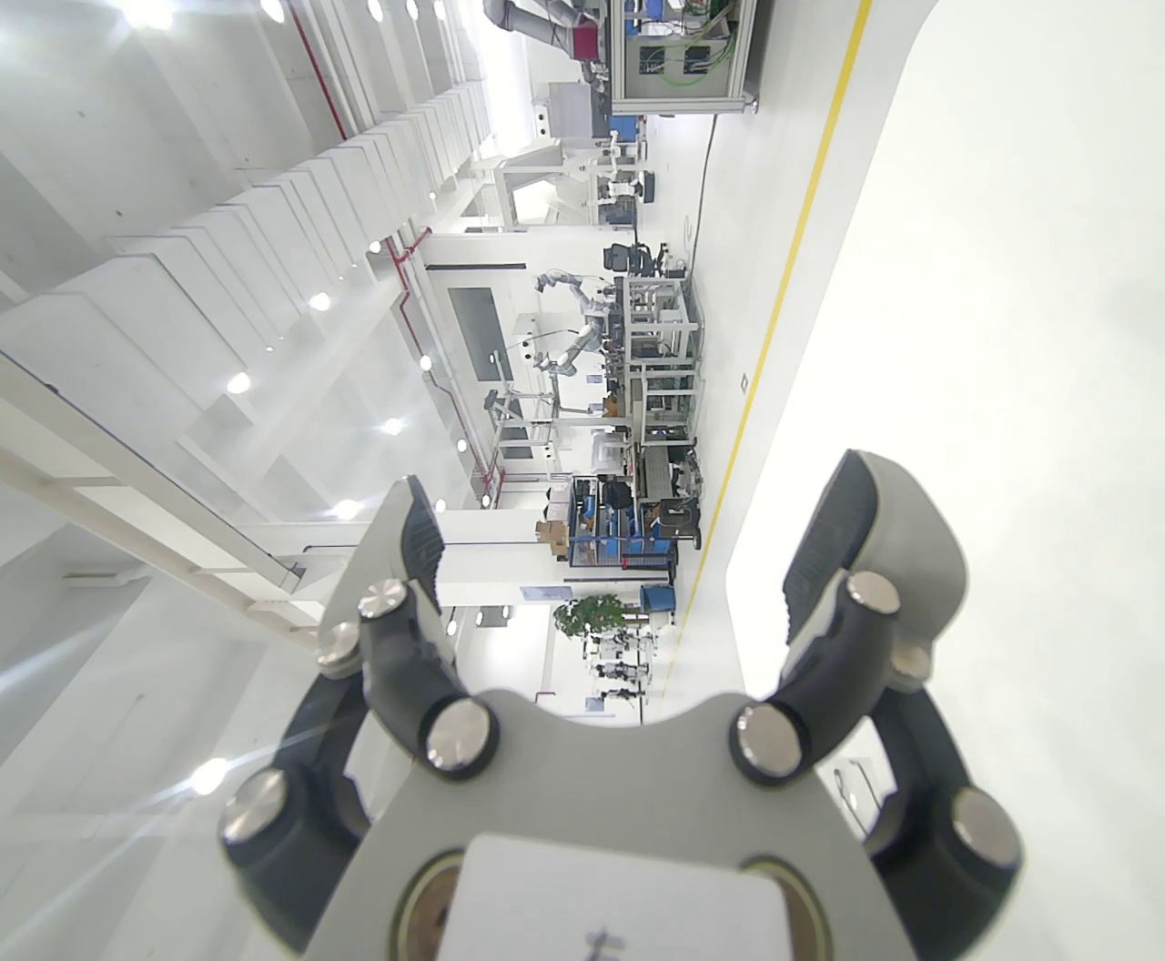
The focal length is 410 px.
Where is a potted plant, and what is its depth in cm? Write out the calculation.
Location: (592, 618)
Edge pixels: (555, 622), (626, 608)
Size in the image = √((626 − 555)² + (622 − 608)²) = 72 px
Real size ≈ 114.2 cm
Depth = focal length × real size ÷ size in the image = 410 × 114.2 ÷ 72 = 650.3 cm
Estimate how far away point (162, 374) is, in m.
3.058
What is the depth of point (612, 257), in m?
5.532
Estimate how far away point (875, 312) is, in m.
0.404
